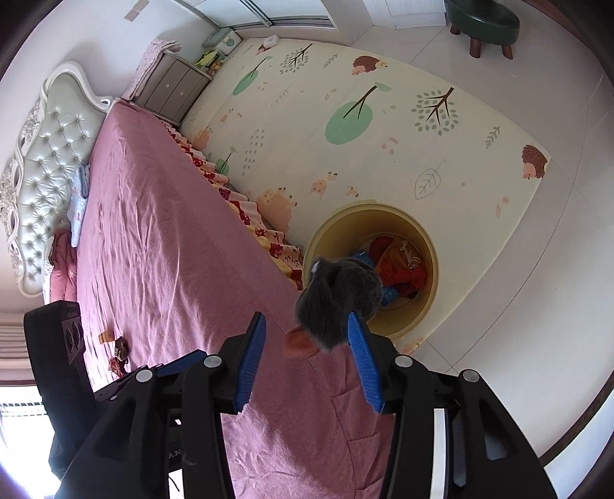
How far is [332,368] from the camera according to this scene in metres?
0.344

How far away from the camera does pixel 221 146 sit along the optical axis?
106.2 cm

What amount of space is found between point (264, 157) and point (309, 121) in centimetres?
24.1

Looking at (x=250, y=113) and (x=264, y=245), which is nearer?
(x=264, y=245)

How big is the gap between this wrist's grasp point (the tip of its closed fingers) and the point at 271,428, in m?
0.207

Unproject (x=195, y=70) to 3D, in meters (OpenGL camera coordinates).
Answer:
(-0.744, 1.271, -1.088)

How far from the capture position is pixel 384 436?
0.256 m

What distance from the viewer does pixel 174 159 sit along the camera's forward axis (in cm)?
66.4

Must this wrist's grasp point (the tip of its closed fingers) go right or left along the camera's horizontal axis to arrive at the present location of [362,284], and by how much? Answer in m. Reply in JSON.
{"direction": "right", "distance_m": 0.042}

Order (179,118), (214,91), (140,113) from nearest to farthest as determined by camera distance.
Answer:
(140,113), (214,91), (179,118)

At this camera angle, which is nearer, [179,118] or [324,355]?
[324,355]

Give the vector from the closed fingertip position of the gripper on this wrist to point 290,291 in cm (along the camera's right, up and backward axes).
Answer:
(-3.2, -3.1, -34.4)

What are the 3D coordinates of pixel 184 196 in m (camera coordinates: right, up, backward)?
(-0.295, 0.150, -0.504)

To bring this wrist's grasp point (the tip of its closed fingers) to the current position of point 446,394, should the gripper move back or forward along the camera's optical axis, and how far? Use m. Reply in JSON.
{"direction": "back", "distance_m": 0.067}

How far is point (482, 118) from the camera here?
20.64 inches

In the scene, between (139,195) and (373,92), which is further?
(373,92)

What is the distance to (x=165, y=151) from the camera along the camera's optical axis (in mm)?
669

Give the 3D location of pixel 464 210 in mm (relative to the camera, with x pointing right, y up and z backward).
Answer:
(475, 143, -578)

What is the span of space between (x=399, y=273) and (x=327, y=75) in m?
0.886

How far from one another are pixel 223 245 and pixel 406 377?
435 mm

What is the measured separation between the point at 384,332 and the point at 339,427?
26.1cm

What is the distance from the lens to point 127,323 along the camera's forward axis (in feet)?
1.475

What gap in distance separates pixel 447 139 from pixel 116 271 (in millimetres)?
1079

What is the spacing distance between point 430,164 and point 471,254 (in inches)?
11.96

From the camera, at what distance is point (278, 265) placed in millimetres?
559

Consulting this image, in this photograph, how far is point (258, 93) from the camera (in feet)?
3.222

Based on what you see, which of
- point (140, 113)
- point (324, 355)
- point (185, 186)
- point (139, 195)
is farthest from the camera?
point (140, 113)
